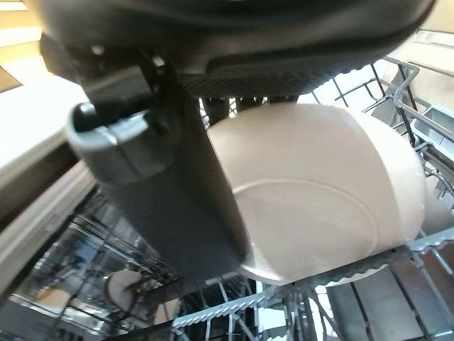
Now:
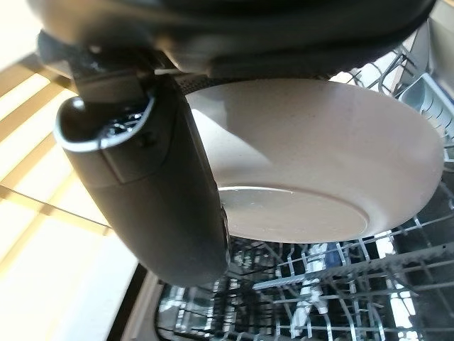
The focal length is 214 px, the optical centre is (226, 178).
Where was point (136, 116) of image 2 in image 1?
moved
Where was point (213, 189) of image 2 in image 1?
moved
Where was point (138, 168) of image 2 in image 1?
on the gripper
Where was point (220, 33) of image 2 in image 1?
on the gripper
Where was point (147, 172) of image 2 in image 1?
on the gripper
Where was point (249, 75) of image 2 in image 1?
on the gripper
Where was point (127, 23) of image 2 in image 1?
on the gripper
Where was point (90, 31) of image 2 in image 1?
on the gripper
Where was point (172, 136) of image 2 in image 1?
on the gripper
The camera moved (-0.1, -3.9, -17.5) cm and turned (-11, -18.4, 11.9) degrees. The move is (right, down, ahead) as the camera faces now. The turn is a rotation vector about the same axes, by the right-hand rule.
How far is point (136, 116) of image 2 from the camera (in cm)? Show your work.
In image 1: it moved, so can't triangulate
Estimated depth ≈ 5.7 cm
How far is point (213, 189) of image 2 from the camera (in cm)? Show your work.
In image 1: it moved, so can't triangulate
Estimated depth ≈ 8.6 cm
